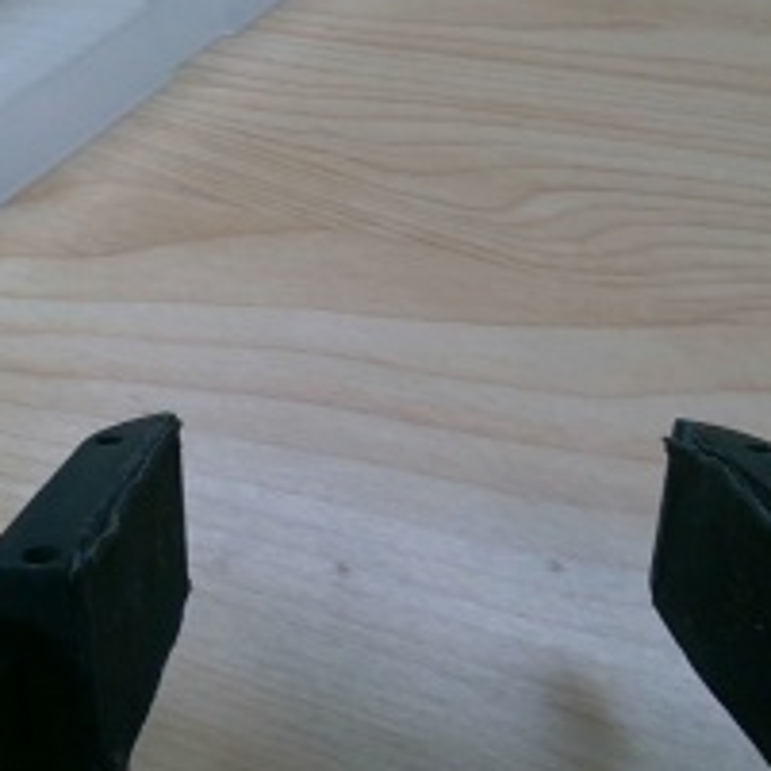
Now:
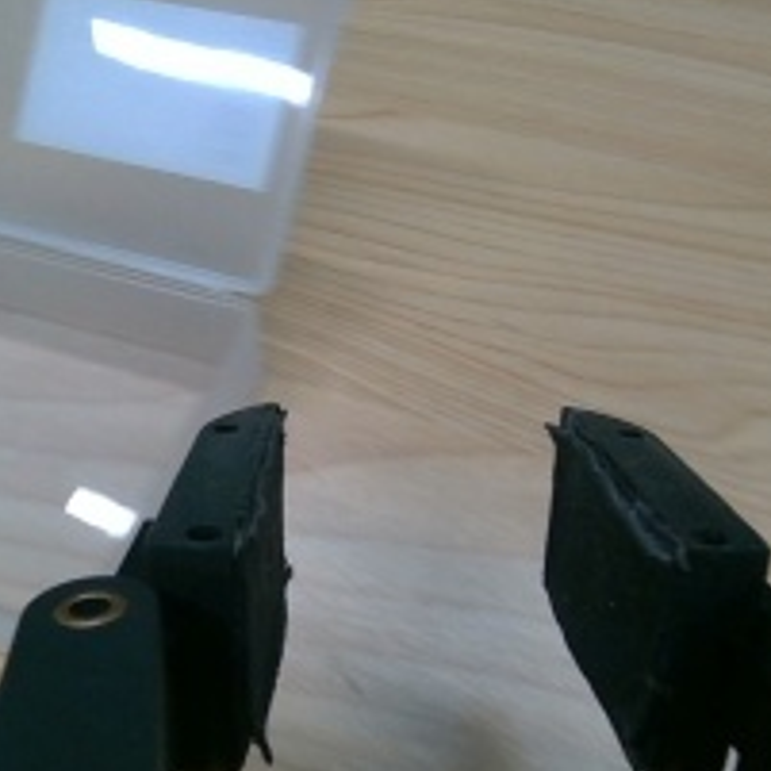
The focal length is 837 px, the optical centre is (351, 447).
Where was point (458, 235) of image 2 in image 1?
[292, 61]
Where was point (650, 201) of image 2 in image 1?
[475, 24]
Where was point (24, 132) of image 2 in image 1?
out of view
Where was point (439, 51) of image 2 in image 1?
out of view
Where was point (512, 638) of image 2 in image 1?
[299, 371]
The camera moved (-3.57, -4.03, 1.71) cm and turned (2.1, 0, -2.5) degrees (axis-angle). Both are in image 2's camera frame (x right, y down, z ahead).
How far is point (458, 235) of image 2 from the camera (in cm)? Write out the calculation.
Same point in image 1: (292, 61)
Lens distortion: small
With the camera's turn undone = (292, 61) rotated by (-2.1, 0, 2.5) degrees = (309, 95)
Disparity in x = 309 - 458 = -149 px
Pixels from centre = 309 - 351 = -42 px
Depth = (focal length · move right - pixels from centre · move ahead) / disparity = (837 · (-3.57) - (-42) · 1.71) / (-149) = (-2988.09 - (-71.82)) / (-149) = -2916.27 / (-149) = 19.6 cm
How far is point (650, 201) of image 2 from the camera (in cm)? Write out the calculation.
Same point in image 1: (475, 24)
Lens distortion: small
With the camera's turn undone = (475, 24) rotated by (-2.1, 0, 2.5) degrees = (490, 67)
Disparity in x = 490 - 650 = -160 px
Pixels from centre = 490 - 351 = 139 px
Depth = (focal length · move right - pixels from centre · move ahead) / disparity = (837 · (-3.57) - 139 · 1.71) / (-160) = (-2988.09 - 237.69) / (-160) = -3225.78 / (-160) = 20.2 cm
